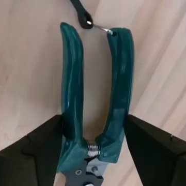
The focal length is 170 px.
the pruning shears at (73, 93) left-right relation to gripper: left
